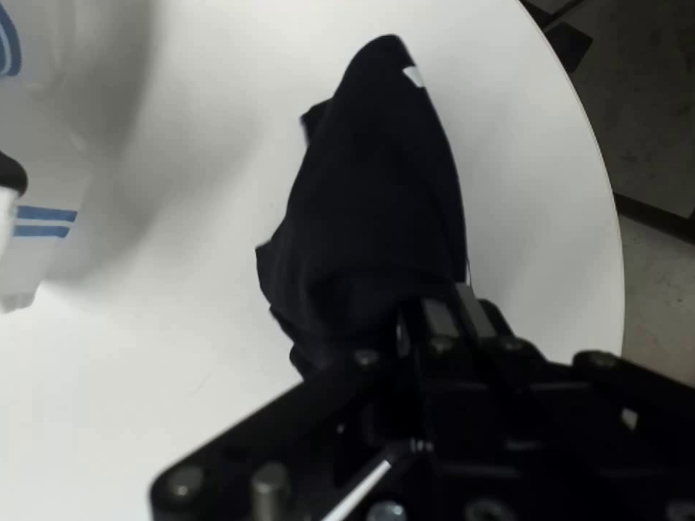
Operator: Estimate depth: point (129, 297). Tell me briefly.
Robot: It's roughly 499 millimeters from the lens.
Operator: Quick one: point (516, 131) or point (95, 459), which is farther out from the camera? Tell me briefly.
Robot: My answer is point (95, 459).
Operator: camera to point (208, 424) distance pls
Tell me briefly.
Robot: Estimated at 527 millimeters.
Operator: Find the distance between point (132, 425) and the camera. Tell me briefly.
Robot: It's 531 millimeters away.
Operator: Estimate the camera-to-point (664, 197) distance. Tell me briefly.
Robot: Roughly 1206 millimeters.
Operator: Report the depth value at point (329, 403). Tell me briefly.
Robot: Somewhere near 105 millimeters.
